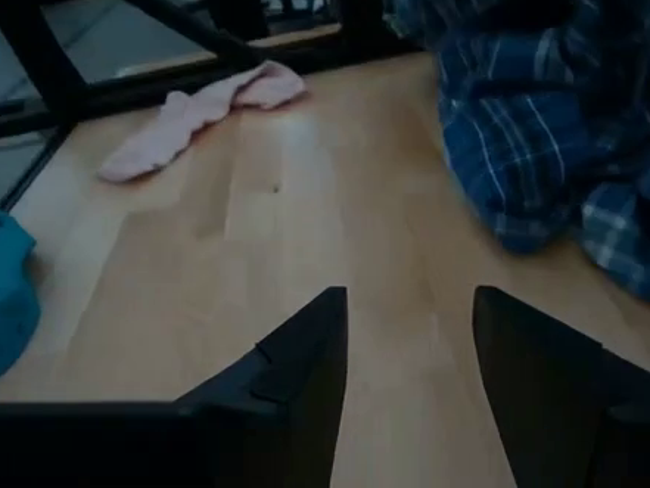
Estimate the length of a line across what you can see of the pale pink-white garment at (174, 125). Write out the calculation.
Real size ≈ 21.3 cm
Opposite edges: (102, 163), (287, 67)
Size in pixels = √((287 − 102)² + (163 − 67)²) = 208 px
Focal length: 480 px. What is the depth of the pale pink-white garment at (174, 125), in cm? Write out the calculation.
Depth = focal length × real size / size in pixels = 480 × 21.3 / 208 = 49.2 cm
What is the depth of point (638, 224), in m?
0.245
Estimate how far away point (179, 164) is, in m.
0.436
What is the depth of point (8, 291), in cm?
28.9
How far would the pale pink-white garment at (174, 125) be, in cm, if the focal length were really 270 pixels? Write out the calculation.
Depth = focal length × real size / size in pixels = 270 × 21.3 / 208 = 27.6 cm
